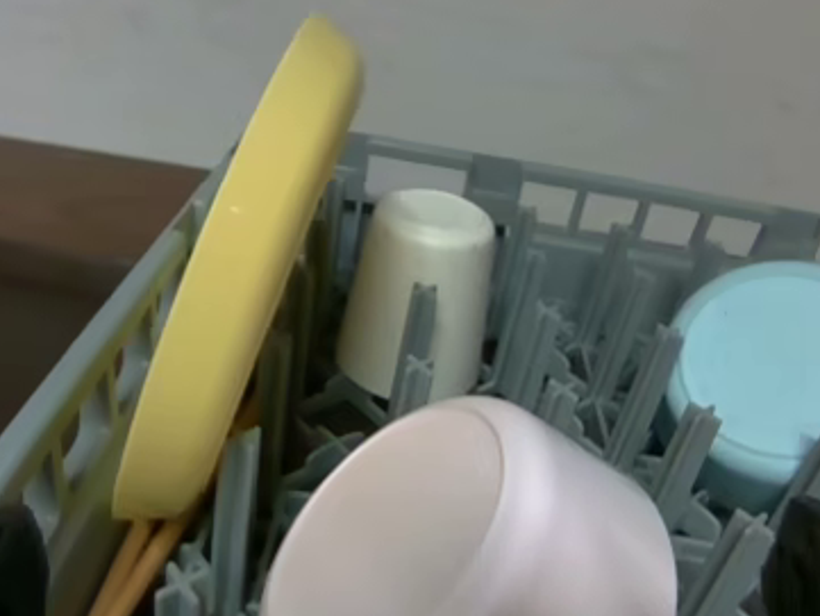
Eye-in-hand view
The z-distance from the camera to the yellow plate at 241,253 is 17.6 cm.
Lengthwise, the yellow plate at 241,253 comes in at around 14.9 cm.
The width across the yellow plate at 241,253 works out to 2.4 cm.
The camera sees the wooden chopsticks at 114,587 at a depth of 24.1 cm.
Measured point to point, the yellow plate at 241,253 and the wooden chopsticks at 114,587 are 13.6 cm apart.
